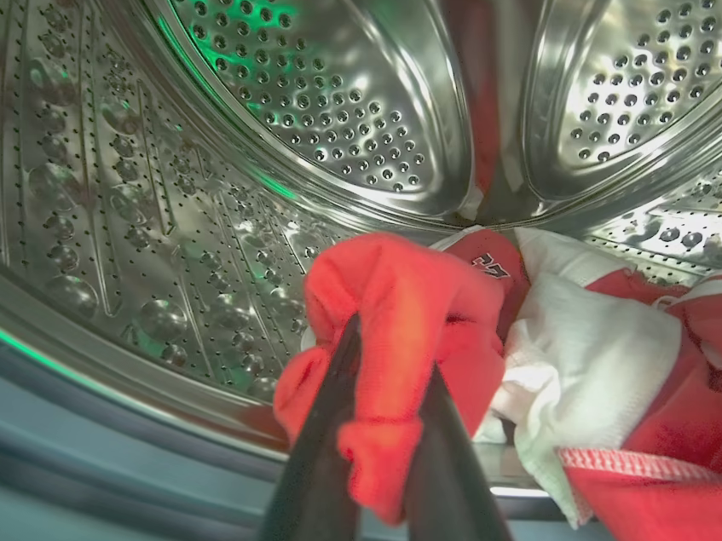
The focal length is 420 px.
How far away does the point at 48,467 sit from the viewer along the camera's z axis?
0.380 ft

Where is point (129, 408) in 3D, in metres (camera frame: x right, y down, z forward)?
(-0.077, 0.046, 0.138)

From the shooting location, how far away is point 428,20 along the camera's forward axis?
0.304 metres

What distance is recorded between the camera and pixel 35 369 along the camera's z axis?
12.8 cm

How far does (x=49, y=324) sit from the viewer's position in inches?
5.52

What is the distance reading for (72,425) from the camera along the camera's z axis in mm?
126

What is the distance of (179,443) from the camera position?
14.0cm

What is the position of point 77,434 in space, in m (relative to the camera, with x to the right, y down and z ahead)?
(-0.086, 0.050, 0.125)

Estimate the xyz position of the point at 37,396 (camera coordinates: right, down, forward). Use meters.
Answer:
(-0.097, 0.038, 0.124)

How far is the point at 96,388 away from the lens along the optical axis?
0.136 metres

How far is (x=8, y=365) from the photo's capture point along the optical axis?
12.3 cm

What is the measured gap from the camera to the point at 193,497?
5.16 inches
